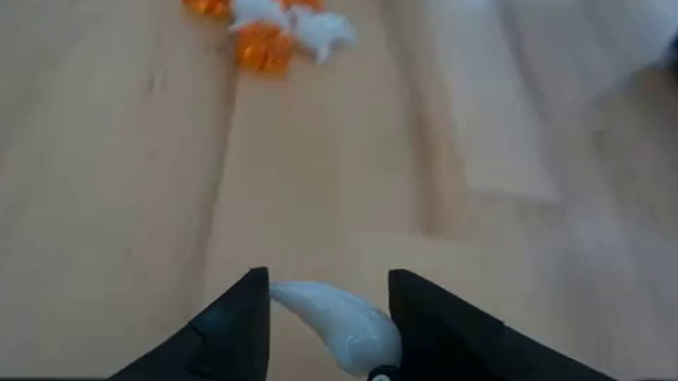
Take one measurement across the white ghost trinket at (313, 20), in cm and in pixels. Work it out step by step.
Physical span ≈ 2.4 cm
Edges: (299, 5), (336, 45)
Span in pixels = √((336 - 299)² + (45 - 5)²) = 54 px
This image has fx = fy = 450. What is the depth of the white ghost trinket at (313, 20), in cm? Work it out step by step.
Distance = focal length × physical span / span in pixels = 450 × 2.4 / 54 = 20.0 cm
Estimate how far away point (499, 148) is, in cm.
19.0
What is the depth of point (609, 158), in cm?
20.5
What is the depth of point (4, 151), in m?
0.137
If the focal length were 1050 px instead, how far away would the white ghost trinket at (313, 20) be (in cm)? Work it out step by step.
Distance = focal length × physical span / span in pixels = 1050 × 2.4 / 54 = 46.7 cm
